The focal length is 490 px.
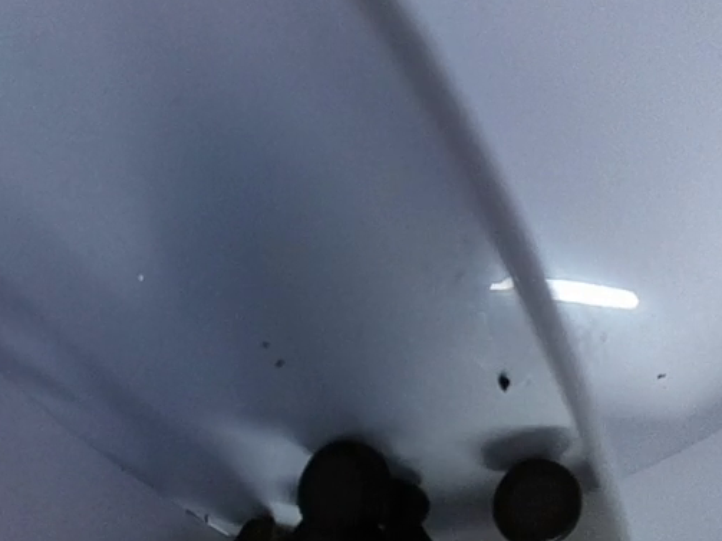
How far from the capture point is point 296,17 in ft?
0.132

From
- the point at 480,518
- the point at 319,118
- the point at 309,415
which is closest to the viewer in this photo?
the point at 319,118

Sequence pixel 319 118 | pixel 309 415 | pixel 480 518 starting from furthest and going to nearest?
pixel 480 518
pixel 309 415
pixel 319 118

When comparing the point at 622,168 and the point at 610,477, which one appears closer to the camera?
the point at 622,168

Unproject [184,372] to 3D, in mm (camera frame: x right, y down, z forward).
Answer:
(-25, 14, 66)

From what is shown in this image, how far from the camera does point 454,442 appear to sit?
0.073 m

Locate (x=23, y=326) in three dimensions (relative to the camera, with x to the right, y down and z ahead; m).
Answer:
(-0.050, 0.008, 0.061)

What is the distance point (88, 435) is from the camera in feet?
0.246

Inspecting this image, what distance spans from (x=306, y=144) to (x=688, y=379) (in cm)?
7.2

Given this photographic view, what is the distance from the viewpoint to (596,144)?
47 millimetres

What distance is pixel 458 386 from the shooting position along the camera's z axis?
6.5 cm

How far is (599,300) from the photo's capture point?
5.9cm

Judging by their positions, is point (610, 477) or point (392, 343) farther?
point (610, 477)

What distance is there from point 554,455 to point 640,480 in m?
0.029

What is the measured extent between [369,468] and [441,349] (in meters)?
0.026

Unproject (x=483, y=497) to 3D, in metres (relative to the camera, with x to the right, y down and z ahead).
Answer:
(0.023, 0.042, 0.084)

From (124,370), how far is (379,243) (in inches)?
1.67

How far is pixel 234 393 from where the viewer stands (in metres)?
0.068

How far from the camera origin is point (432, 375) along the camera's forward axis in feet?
0.210

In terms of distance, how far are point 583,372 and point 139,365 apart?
0.064 m

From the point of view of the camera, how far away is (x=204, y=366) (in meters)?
0.065

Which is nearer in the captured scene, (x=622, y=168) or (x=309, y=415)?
(x=622, y=168)
